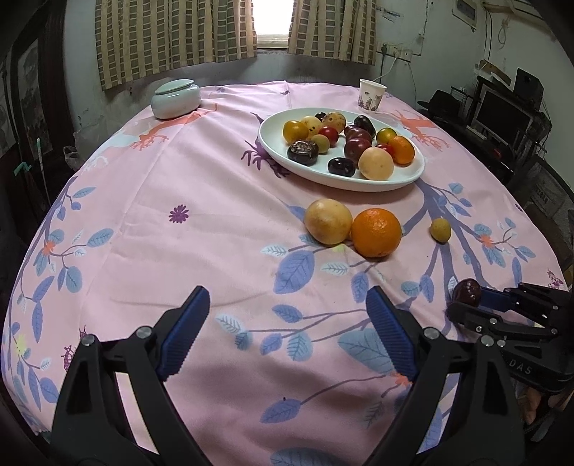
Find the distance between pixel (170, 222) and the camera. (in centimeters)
21.8 cm

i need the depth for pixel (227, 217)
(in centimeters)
22.5 cm

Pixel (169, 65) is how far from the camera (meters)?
0.793 m

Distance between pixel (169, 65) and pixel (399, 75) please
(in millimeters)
1326 mm

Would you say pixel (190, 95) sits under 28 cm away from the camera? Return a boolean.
False

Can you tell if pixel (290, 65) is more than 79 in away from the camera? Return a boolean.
False

